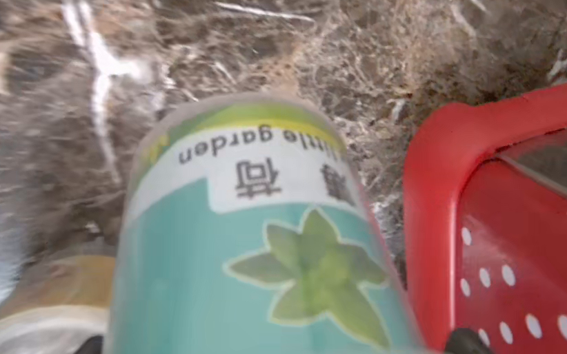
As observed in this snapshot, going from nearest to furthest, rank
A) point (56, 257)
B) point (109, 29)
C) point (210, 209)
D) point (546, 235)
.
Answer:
point (210, 209) < point (546, 235) < point (109, 29) < point (56, 257)

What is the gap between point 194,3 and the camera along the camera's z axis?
0.17 meters

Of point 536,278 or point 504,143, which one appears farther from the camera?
point 504,143

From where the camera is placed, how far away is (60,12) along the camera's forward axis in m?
0.16

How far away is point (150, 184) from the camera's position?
9.5 centimetres

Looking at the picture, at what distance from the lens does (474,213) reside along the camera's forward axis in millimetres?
174

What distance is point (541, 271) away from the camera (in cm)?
14.4

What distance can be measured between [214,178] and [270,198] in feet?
0.04

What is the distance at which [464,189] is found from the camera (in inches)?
7.10

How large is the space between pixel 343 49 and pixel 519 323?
0.363 feet

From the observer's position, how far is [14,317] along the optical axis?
157 mm

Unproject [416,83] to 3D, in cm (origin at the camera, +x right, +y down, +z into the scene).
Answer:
(5.9, -4.0, 20.5)

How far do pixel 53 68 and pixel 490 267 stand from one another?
172 millimetres

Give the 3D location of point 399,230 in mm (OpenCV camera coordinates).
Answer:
(55, 22, 229)

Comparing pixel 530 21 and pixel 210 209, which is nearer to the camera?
pixel 210 209

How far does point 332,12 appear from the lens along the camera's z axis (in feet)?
0.61

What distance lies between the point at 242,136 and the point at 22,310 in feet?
0.38

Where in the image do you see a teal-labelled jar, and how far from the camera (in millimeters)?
[264, 256], 76 millimeters
